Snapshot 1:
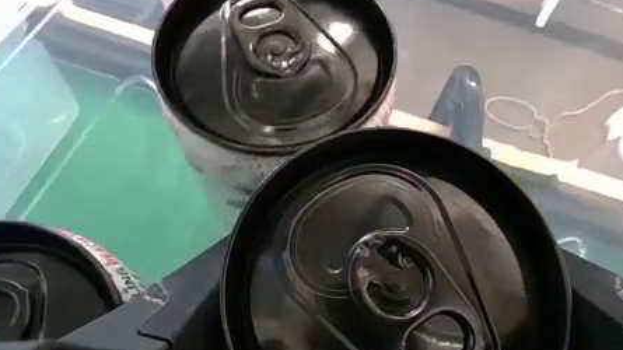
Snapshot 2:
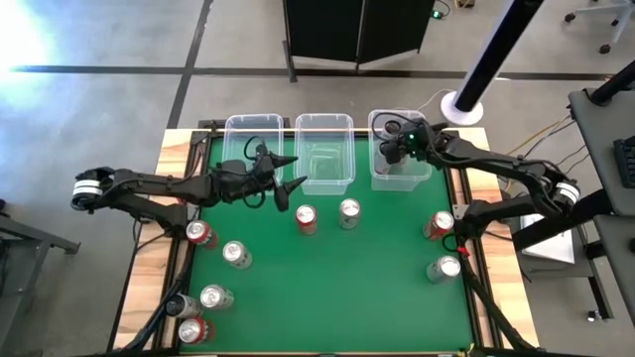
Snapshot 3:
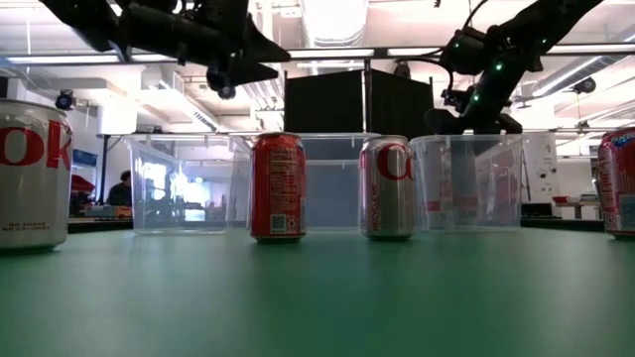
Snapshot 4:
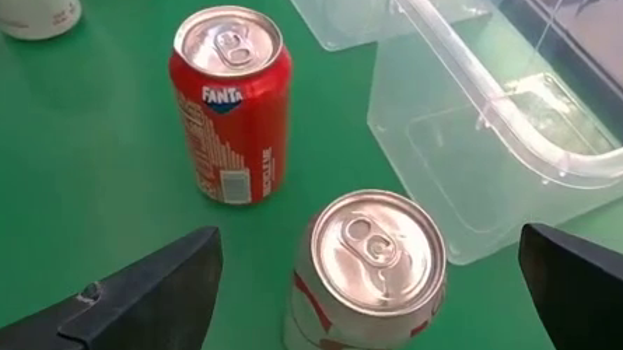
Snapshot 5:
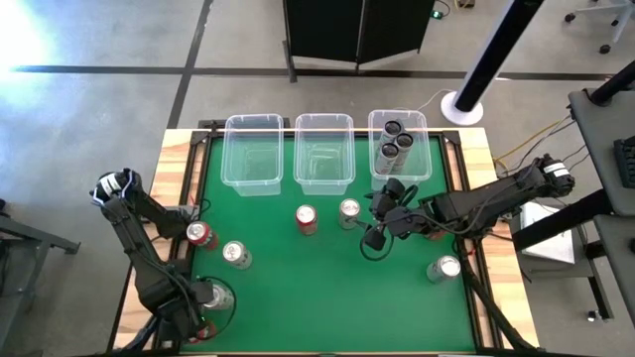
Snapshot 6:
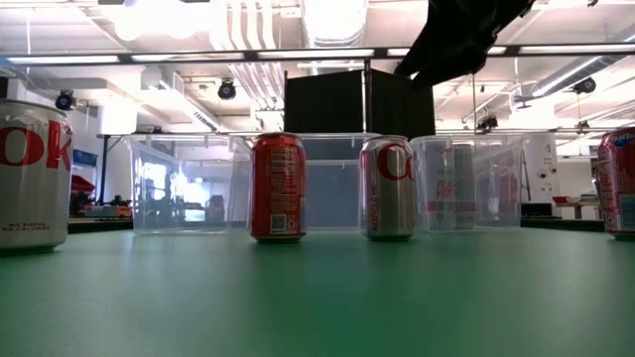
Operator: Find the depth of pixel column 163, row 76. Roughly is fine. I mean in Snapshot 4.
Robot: about 38 centimeters
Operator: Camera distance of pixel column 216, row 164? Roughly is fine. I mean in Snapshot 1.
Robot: about 10 centimeters
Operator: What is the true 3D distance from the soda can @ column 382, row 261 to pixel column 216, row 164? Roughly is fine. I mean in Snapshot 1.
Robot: about 4 centimeters
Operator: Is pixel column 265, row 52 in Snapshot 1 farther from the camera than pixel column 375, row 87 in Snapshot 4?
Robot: nope
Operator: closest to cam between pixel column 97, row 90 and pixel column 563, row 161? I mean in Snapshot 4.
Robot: pixel column 563, row 161
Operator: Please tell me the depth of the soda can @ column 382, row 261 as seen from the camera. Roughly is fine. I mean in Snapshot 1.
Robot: about 8 centimeters
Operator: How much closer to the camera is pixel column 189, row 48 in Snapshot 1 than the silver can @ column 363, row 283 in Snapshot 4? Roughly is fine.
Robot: 7 centimeters
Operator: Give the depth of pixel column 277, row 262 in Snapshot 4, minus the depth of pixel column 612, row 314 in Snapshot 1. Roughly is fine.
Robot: 24 centimeters
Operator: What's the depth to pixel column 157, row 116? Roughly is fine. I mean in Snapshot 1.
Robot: about 28 centimeters
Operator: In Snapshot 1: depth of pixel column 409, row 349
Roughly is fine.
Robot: about 7 centimeters
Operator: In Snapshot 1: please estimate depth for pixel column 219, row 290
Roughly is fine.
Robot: about 8 centimeters
